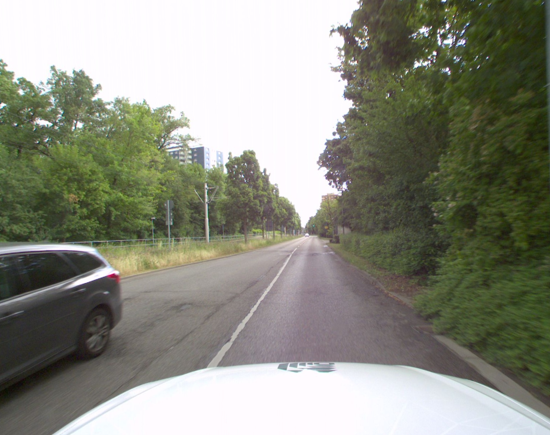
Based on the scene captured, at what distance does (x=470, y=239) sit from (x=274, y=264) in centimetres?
1245

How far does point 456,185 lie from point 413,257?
13.5 ft

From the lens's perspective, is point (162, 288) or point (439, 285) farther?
point (162, 288)

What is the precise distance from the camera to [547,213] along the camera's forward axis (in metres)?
5.32

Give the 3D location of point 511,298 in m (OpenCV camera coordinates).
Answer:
(2.99, 1.00, 4.13)

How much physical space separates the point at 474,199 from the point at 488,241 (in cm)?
92

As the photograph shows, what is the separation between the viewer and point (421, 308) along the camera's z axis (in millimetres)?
6189

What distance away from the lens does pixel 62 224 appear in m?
40.9

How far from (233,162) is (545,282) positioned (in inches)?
1438

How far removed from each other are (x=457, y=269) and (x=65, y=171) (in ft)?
119

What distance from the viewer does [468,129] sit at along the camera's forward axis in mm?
4800

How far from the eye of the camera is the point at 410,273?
9.75 meters

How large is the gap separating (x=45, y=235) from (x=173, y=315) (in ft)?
103

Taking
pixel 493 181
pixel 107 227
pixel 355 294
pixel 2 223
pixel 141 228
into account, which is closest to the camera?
pixel 493 181

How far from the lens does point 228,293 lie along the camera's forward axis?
9128mm

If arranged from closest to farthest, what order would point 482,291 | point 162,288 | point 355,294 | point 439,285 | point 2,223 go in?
point 482,291, point 439,285, point 355,294, point 162,288, point 2,223

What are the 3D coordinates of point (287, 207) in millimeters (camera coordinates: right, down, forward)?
(2868, -1962, 73630)

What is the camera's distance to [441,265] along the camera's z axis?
6104mm

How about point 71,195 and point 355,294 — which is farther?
point 71,195

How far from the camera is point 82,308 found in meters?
4.29

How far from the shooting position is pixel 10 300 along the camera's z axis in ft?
11.3

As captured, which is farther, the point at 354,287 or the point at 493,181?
the point at 354,287

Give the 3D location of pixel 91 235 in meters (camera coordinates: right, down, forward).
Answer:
(-18.52, 1.90, 36.98)
